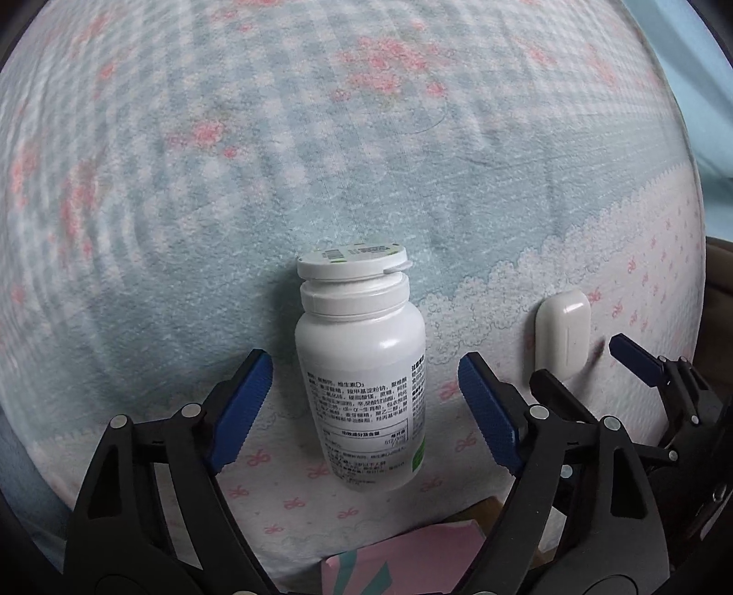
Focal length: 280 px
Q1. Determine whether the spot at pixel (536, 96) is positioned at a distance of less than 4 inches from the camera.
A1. no

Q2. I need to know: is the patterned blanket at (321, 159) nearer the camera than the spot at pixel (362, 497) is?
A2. yes

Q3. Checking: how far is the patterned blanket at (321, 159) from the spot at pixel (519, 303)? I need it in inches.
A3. 5 inches

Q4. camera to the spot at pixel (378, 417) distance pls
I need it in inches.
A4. 4 inches

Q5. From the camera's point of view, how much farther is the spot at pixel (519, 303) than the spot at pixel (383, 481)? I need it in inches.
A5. 2 inches

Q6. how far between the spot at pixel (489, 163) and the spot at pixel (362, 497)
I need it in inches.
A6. 9 inches

